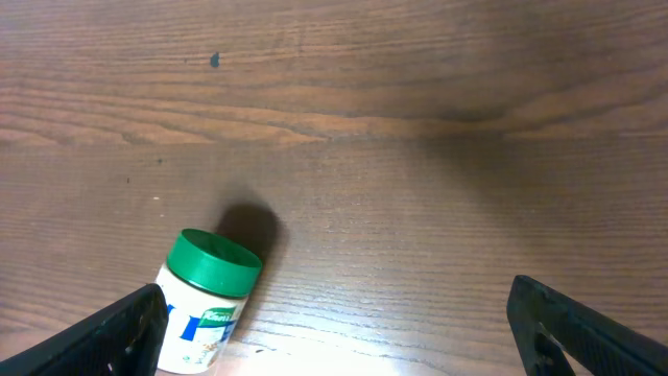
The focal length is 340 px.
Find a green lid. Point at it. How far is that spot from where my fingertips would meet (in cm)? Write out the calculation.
Where the fingertips would meet: at (330, 311), depth ~ 9.5 cm
Green lid: at (216, 265), depth ~ 22.7 cm
Ahead = object depth - fingertip depth = 22.7 - 9.5 = 13.2 cm
Right of the fingertips ~ -7.6 cm
Down from the fingertips ~ 1.8 cm
Straight-line distance = sqrt(ahead**2 + right**2 + down**2) = sqrt(13.2**2 + (-7.6)**2 + 1.8**2) = 15.3 cm
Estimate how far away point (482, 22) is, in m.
0.28
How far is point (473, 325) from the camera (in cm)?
24.3
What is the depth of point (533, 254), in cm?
24.2
